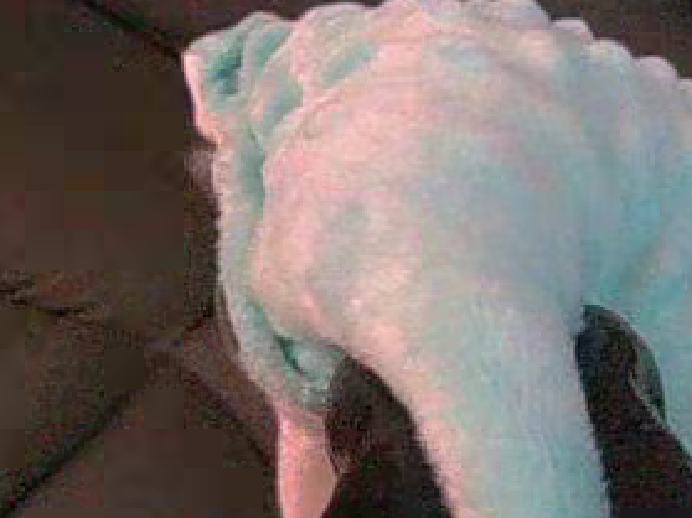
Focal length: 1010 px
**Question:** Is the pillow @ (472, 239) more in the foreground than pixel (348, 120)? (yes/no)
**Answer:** yes

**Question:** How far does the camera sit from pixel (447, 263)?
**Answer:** The depth is 7.3 cm.

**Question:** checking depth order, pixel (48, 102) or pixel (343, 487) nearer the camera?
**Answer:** I'd say pixel (343, 487).

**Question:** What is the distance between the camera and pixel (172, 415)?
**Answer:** That's 52.8 cm.

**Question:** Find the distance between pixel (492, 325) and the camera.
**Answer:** Depth: 6.8 cm.

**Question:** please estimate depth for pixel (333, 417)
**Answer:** The depth is 8.0 cm.

